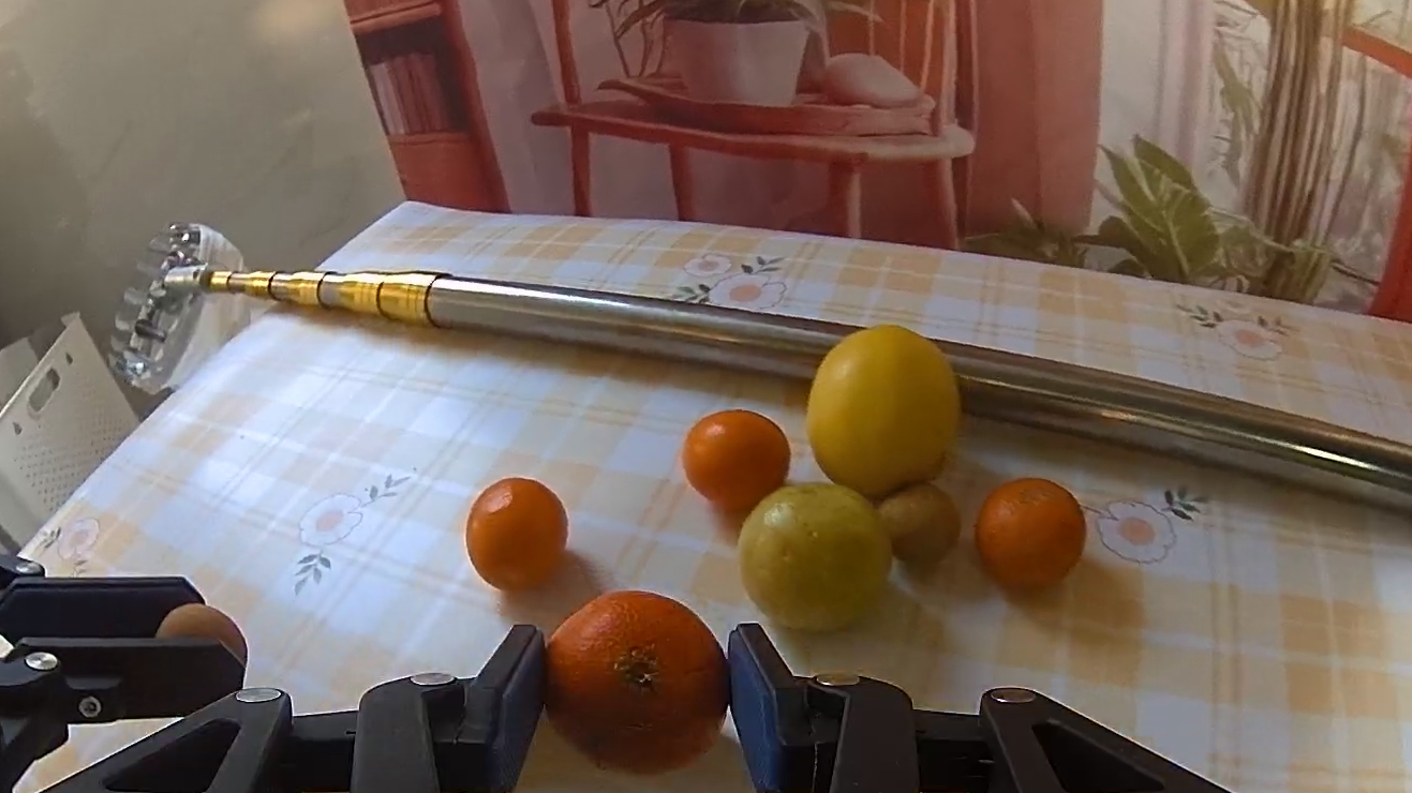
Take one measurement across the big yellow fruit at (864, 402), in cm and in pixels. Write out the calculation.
Physical span ≈ 5.4 cm
Endpoints: (814, 379), (955, 445)
Span in pixels = sqrt((955 - 814)^2 + (445 - 379)^2) = 156 px
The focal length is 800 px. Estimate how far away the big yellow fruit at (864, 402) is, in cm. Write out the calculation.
Depth = focal length * physical span / span in pixels = 800 * 5.4 / 156 = 27.7 cm
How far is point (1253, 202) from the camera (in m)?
0.49
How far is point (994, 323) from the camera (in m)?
0.35
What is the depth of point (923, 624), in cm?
24.2
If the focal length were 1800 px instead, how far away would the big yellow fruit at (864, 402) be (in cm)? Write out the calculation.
Depth = focal length * physical span / span in pixels = 1800 * 5.4 / 156 = 62.3 cm
